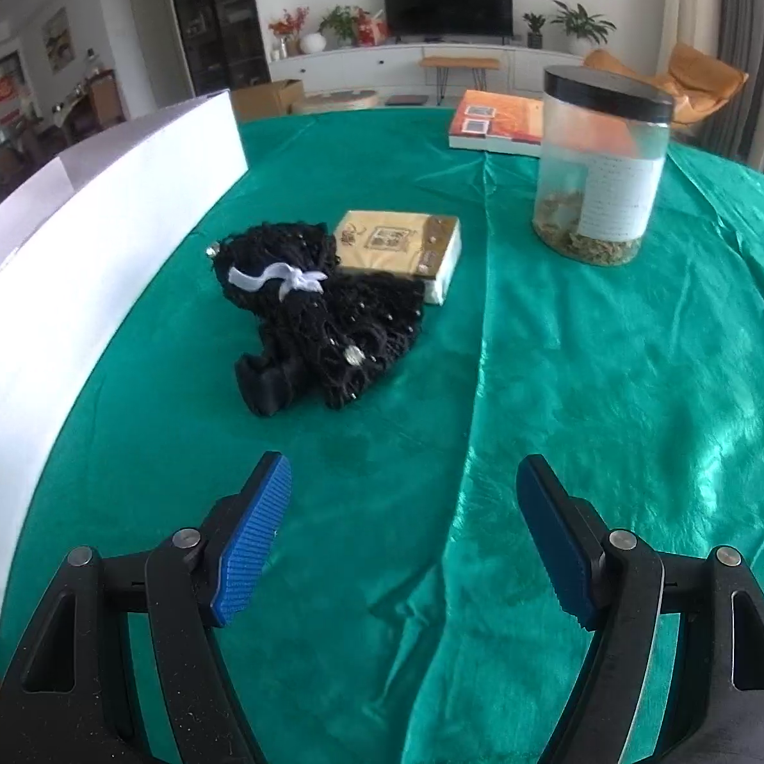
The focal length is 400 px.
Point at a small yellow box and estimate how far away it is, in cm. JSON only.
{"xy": [399, 246], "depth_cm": 21.1}
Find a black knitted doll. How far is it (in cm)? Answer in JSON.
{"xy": [316, 323], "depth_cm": 17.0}
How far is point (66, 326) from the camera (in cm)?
18.2
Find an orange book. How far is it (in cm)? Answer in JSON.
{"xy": [495, 124], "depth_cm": 35.1}
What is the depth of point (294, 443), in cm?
16.6
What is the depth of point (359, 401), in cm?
17.8
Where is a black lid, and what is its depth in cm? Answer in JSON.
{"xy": [608, 96], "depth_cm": 15.2}
